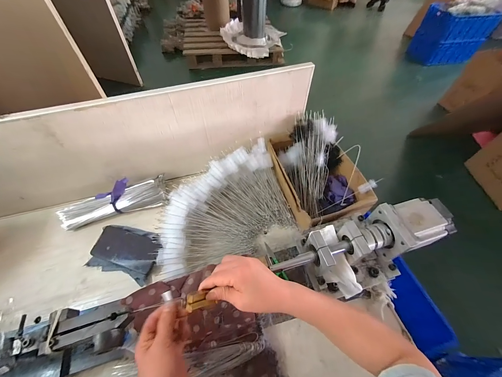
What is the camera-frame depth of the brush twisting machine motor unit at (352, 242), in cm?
41.8
